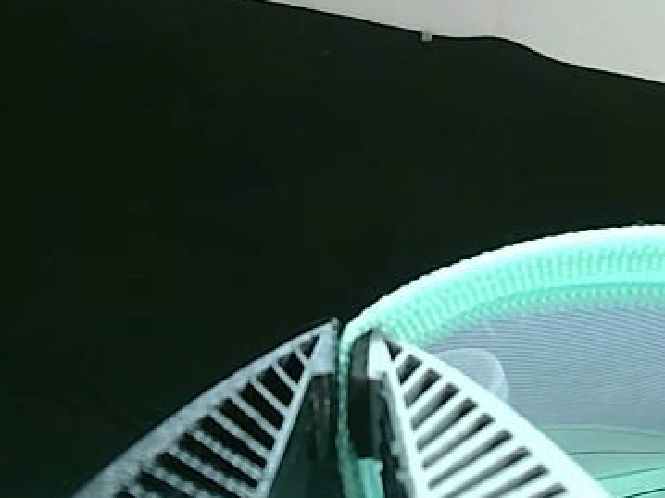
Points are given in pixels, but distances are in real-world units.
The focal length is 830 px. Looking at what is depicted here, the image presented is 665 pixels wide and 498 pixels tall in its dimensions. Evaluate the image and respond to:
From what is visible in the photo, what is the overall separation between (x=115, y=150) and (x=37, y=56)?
0.118 metres

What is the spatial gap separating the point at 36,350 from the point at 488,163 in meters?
0.280

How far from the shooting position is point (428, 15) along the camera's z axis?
63.8 cm

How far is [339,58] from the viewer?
0.599 metres

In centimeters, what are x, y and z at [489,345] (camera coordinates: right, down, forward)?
(3.1, 1.9, 16.6)

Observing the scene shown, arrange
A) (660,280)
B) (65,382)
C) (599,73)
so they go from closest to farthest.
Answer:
(660,280)
(65,382)
(599,73)

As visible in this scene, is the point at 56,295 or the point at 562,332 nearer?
the point at 562,332

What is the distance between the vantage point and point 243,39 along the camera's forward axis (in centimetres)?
61.4

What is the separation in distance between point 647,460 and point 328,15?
509mm

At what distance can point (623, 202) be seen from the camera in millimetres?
499

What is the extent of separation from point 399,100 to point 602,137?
0.457ft

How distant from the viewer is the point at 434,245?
47.7cm

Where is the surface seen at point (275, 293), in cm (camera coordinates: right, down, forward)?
(-3.0, 2.4, 45.3)

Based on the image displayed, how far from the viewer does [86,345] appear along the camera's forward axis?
43.2 cm

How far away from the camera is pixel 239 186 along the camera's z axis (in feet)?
1.673

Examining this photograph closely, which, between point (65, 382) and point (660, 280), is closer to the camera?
point (660, 280)

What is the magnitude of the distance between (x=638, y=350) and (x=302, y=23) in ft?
1.647

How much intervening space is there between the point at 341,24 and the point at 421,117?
0.119 metres

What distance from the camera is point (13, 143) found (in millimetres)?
540

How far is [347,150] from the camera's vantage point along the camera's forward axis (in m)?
0.534

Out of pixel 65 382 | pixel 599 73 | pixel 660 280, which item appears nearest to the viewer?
pixel 660 280

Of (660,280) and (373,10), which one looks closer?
(660,280)

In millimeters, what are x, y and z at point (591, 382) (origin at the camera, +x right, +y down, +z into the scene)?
(56, 29, 176)
